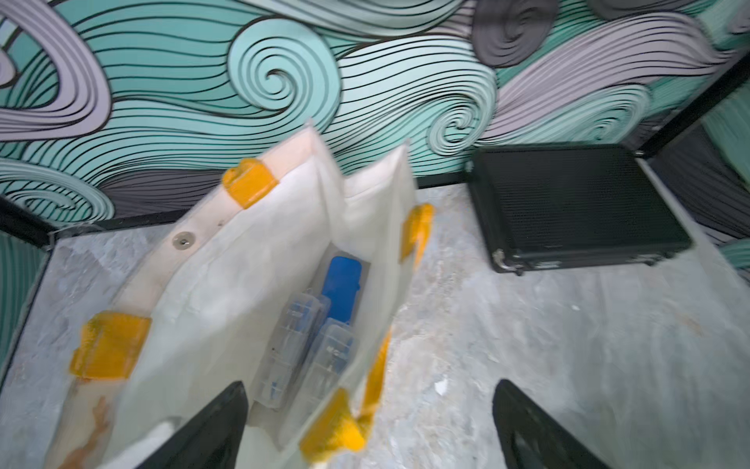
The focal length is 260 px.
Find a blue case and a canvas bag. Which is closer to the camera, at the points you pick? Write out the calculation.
Blue case: pixel (345, 271), depth ≈ 39.1 cm
Canvas bag: pixel (215, 282), depth ≈ 24.6 cm
Compare the depths: 24.6 < 39.1
Closer: canvas bag
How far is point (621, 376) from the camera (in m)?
0.362
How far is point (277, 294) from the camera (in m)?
0.326
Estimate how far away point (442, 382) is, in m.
0.352
